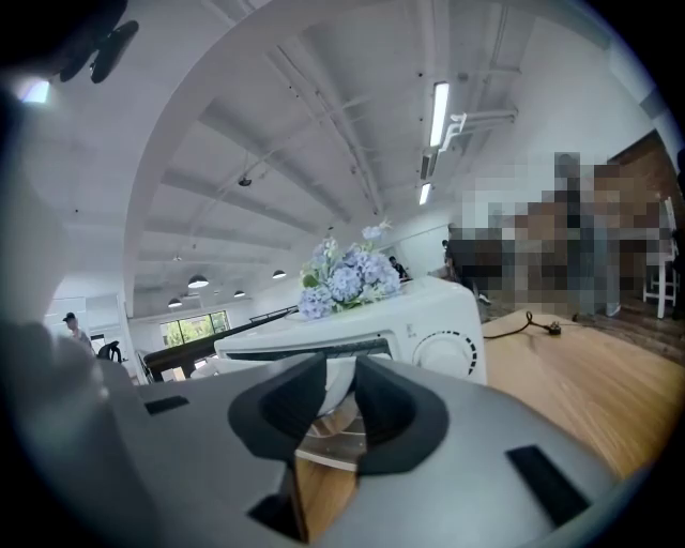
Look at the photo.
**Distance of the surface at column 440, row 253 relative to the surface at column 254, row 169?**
Around 596.3 centimetres.

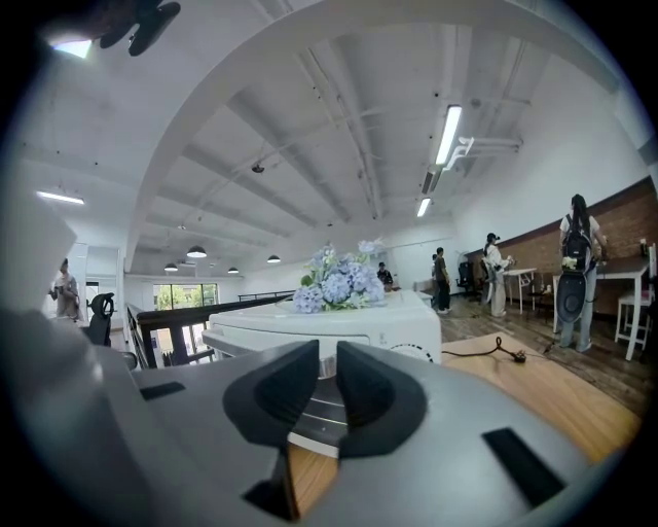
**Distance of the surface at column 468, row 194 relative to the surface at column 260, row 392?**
Around 607.5 centimetres.

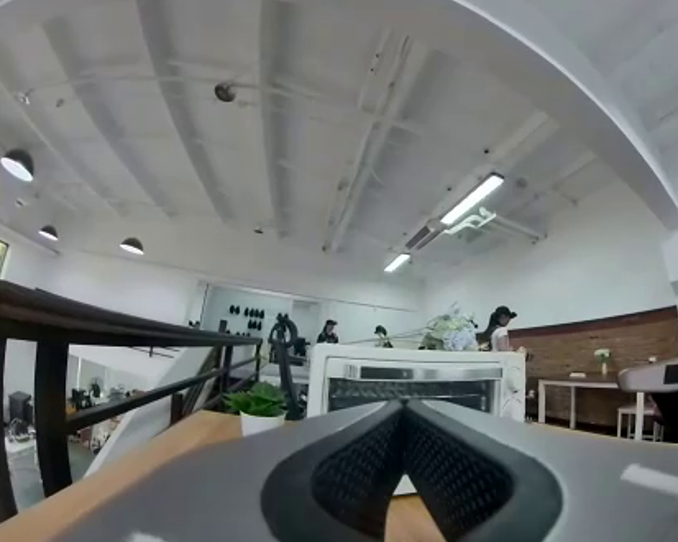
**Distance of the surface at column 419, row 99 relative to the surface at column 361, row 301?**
Around 483.8 centimetres.

